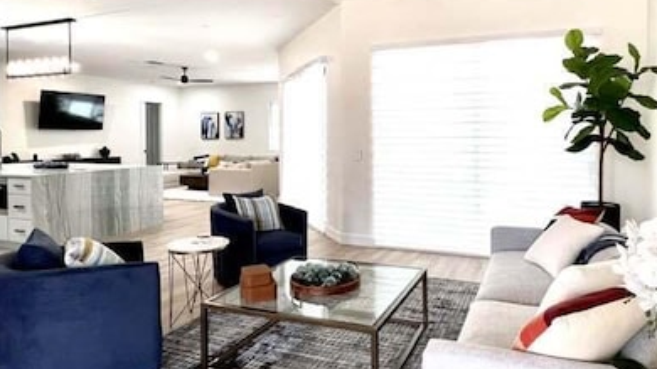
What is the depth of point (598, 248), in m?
2.706
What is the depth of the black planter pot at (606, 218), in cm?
405.1
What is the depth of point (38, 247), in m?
2.432
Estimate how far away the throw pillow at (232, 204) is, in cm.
424.2
